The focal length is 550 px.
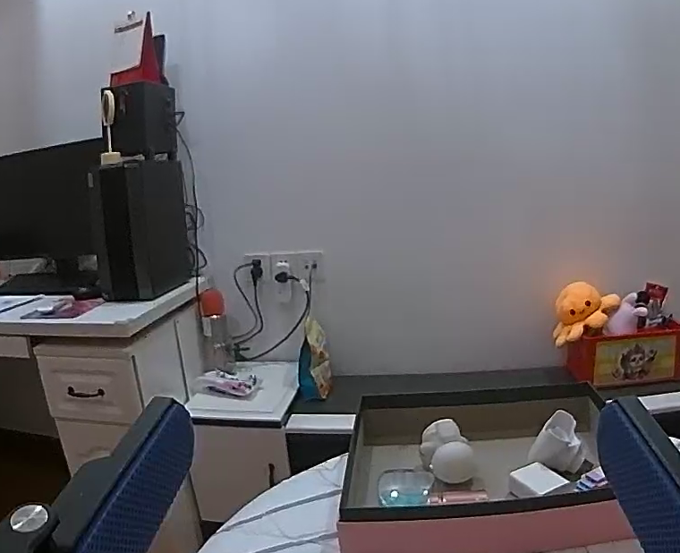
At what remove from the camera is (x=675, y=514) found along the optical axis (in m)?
0.075

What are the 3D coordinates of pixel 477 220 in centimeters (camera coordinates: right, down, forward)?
(38.8, -15.8, 152.6)

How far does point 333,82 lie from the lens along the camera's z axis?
151.7 cm

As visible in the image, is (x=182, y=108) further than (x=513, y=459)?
Yes

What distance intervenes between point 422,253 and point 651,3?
3.498ft

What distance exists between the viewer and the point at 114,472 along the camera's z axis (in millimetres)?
92

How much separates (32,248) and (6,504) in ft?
2.925

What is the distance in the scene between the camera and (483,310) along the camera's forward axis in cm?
156.9

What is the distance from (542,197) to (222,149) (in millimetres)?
949

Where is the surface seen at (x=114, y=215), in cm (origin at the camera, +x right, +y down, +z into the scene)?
(-58.2, -15.1, 132.9)

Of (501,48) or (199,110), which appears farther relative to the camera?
(199,110)

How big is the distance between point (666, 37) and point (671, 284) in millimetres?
769

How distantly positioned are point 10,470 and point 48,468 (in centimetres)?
17.6

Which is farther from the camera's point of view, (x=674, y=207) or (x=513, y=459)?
(x=674, y=207)

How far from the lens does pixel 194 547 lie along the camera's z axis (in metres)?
1.365

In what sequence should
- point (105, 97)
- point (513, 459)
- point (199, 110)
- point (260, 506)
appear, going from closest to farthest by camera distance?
1. point (260, 506)
2. point (513, 459)
3. point (105, 97)
4. point (199, 110)

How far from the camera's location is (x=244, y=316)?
1661 mm

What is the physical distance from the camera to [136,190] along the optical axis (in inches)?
52.47

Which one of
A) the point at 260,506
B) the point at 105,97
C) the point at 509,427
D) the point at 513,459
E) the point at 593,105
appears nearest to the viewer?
the point at 260,506

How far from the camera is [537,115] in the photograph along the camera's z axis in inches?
57.11

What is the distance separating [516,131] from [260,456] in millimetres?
1121

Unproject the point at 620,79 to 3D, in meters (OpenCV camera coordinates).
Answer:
(0.816, -0.578, 1.394)

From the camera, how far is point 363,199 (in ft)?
5.123
